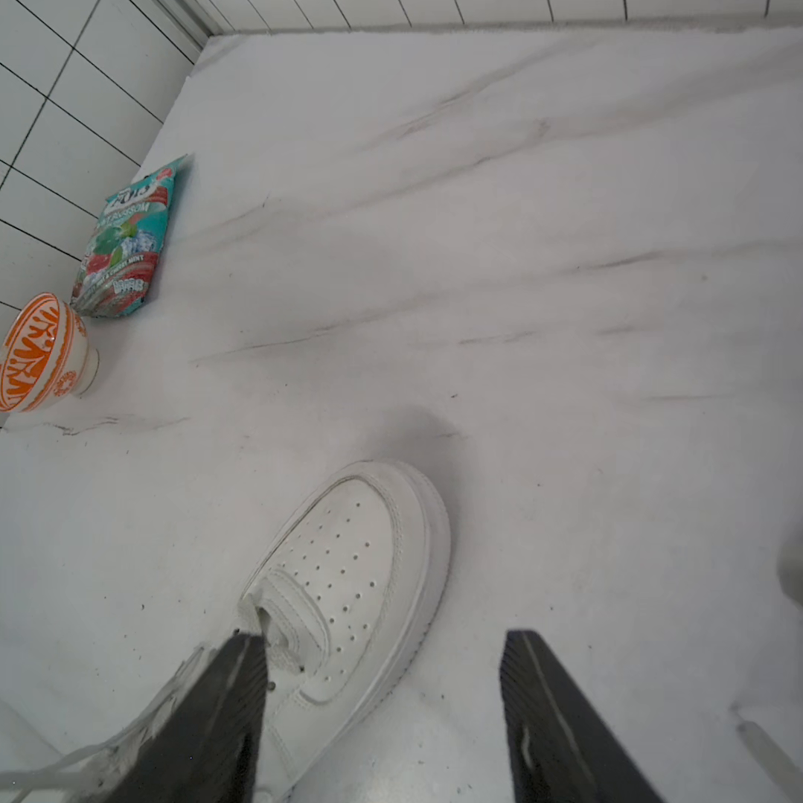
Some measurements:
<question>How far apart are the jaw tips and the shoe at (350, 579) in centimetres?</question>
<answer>13.5 cm from the fingertips.</answer>
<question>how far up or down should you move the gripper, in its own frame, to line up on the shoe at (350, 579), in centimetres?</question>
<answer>It's 9.0 cm down in the gripper's frame.</answer>
